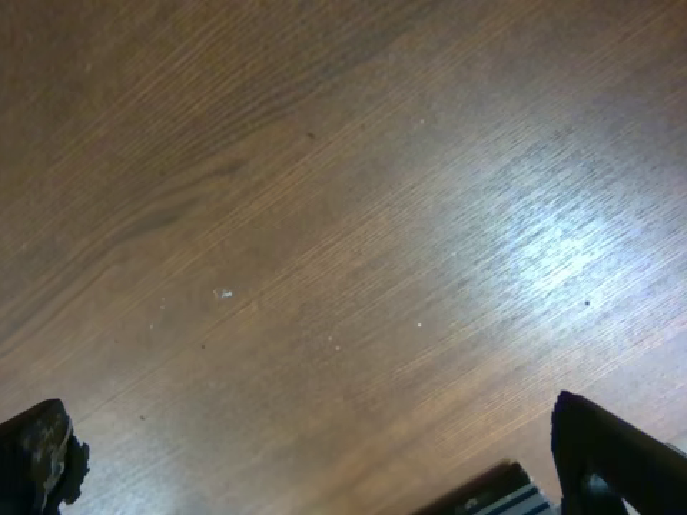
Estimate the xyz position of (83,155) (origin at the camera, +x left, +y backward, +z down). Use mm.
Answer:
(155, -261, -61)

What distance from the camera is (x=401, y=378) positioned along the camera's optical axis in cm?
34.6

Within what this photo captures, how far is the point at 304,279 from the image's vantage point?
1.012 ft

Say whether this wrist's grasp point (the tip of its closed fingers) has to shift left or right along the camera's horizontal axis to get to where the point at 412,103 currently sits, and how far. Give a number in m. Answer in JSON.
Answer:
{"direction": "right", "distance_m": 0.051}

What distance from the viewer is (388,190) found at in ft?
0.968

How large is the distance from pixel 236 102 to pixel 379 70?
0.277 ft

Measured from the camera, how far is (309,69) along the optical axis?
0.263 metres

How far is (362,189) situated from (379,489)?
0.816 feet

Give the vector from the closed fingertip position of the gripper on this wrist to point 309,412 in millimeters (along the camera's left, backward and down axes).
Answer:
(15, -253, 82)

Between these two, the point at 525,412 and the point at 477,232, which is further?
the point at 525,412

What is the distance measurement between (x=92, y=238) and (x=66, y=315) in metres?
0.061

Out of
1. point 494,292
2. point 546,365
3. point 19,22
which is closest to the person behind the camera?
point 19,22

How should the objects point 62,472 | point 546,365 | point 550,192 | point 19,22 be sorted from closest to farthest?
1. point 62,472
2. point 19,22
3. point 550,192
4. point 546,365

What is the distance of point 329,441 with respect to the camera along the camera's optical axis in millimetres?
359

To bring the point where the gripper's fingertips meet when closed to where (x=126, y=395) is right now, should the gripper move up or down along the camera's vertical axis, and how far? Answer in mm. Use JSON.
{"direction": "down", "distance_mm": 66}

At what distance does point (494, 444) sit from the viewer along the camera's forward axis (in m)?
0.379

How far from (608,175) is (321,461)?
28.6cm

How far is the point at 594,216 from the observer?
320 mm

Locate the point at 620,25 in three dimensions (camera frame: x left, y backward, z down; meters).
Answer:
(-0.156, -0.279, -0.132)

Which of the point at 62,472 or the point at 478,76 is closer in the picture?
the point at 62,472

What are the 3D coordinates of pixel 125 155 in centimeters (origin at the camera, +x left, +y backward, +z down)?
(13.1, -26.5, -6.1)

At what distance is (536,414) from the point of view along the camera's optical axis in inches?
14.67

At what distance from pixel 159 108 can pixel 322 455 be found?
278 mm

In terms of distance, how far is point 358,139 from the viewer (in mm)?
281

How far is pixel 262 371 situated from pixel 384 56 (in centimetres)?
22.1

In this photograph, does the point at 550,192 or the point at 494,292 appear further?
the point at 494,292

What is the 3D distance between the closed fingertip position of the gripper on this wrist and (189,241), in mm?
218
